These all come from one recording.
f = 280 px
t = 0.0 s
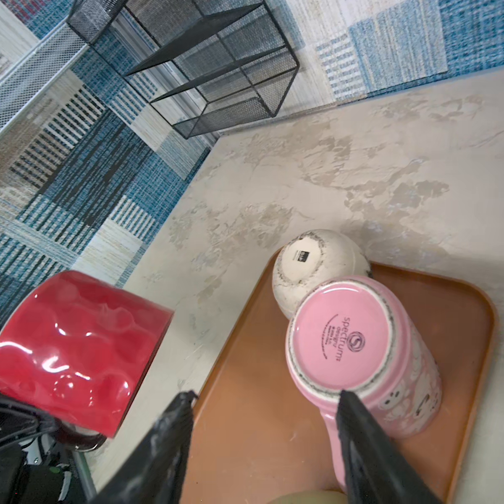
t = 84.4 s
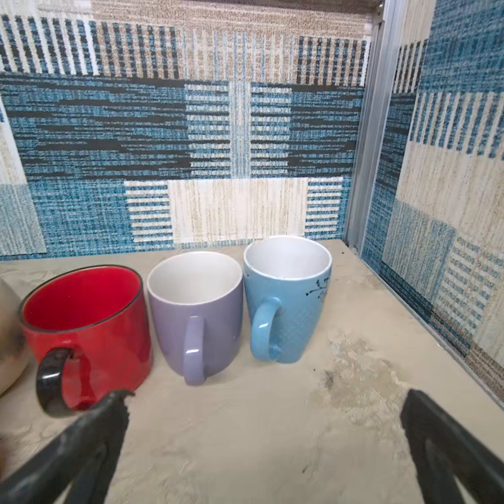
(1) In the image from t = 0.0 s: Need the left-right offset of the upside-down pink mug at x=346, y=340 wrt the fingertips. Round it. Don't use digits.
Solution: right: two inches
